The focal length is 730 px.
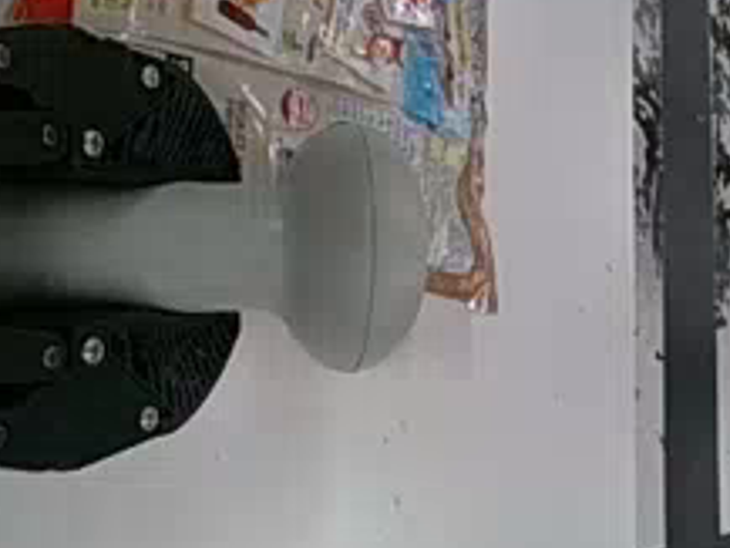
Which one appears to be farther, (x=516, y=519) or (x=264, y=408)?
(x=516, y=519)

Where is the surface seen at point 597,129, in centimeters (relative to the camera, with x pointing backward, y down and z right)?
(-49.0, -10.1, 16.2)

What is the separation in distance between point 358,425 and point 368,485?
0.094ft

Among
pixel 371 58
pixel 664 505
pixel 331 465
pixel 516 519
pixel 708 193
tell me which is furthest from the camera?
pixel 708 193

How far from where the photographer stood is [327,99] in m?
0.278

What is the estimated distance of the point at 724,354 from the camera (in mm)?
2156

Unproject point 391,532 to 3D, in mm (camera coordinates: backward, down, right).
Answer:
(-350, 122, 14)

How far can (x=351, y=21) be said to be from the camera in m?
0.288

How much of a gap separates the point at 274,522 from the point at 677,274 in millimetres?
1945

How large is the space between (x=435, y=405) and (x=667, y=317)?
177.8cm

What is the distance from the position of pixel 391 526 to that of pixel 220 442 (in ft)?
0.328

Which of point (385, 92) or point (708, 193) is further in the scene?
point (708, 193)

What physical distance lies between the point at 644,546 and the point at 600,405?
5.130 feet

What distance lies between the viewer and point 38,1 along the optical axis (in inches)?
9.77

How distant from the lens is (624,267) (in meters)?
0.494

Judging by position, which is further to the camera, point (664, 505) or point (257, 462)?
point (664, 505)

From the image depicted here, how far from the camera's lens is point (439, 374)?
0.377m

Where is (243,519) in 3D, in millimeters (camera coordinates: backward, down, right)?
(-305, 98, -47)

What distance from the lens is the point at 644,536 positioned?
1.797 metres

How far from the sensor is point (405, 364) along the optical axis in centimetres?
36.3

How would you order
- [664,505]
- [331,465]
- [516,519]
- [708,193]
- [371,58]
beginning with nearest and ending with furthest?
[371,58] → [331,465] → [516,519] → [664,505] → [708,193]

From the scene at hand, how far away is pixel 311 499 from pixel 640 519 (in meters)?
1.719

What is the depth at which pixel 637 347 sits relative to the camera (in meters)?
1.842
